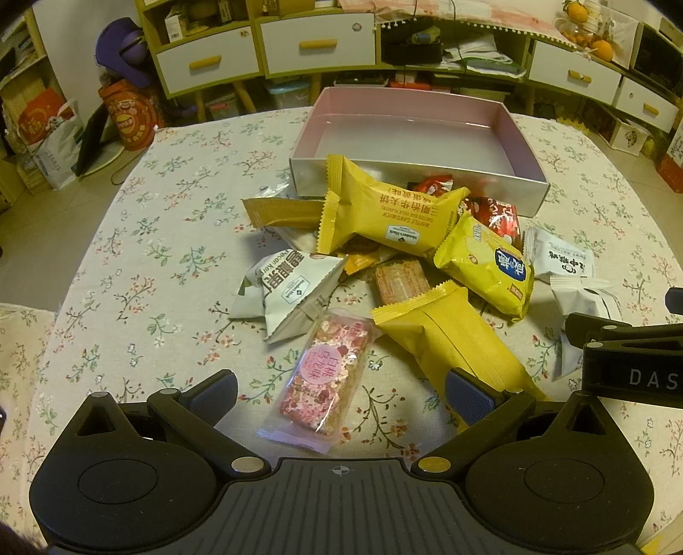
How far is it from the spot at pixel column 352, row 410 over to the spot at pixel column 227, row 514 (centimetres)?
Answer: 16.3 cm
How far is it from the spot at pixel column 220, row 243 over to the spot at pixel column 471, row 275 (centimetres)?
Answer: 22.8 cm
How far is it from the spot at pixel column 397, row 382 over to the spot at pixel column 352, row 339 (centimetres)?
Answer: 4.5 cm
